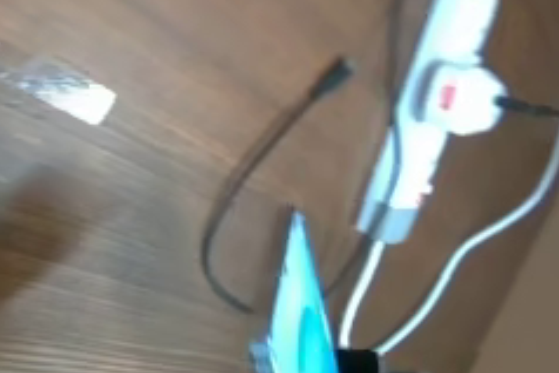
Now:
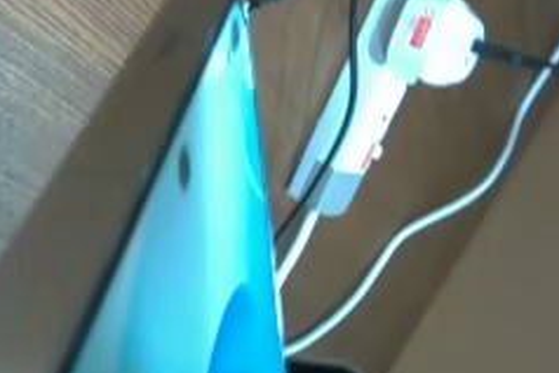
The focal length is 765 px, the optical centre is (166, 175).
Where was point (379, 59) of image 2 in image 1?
[418, 118]
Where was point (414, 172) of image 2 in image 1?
[466, 197]
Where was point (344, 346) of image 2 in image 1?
[419, 348]
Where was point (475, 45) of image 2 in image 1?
[497, 100]
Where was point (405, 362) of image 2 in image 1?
[481, 361]
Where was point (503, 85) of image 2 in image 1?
[542, 111]
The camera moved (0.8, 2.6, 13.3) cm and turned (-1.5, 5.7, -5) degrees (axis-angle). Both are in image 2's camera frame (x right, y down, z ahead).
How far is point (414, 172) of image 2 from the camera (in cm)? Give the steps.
In image 1: (466, 197)
Lens distortion: small
Corrected for the turn = (466, 197) rotated by (1.5, -5.7, 5) degrees = (379, 199)
Shift in x = 379 - 414 = -35 px
Pixels from centre = 379 - 166 = 213 px
Depth = (focal length * move right - pixels from centre * move ahead) / shift = (765 * 0.8 - 213 * 13.3) / (-35) = (612 - 2832.9) / (-35) = -2220.9 / (-35) = 63.5 cm
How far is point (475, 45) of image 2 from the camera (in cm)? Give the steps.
In image 1: (497, 100)
Lens distortion: small
Corrected for the turn = (497, 100) rotated by (1.5, -5.7, 5) degrees = (417, 108)
Shift in y = 108 - 45 = 63 px
Pixels from centre = 108 - 175 = -67 px
Depth = (focal length * move down - pixels from centre * move ahead) / shift = (765 * 2.6 - (-67) * 13.3) / 63 = (1989 - (-891.1)) / 63 = 2880.1 / 63 = 45.7 cm
